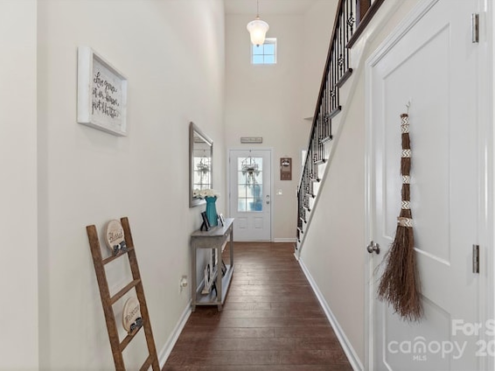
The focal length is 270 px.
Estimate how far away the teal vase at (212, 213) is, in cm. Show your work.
Edge pixels: (211, 196), (212, 227)
Real span ≈ 37.4 cm
Apparent span = sqrt((212 - 211)^2 + (227 - 196)^2) = 31 px
Depth = focal length * real span / apparent span = 270 * 37.4 / 31 = 325.7 cm
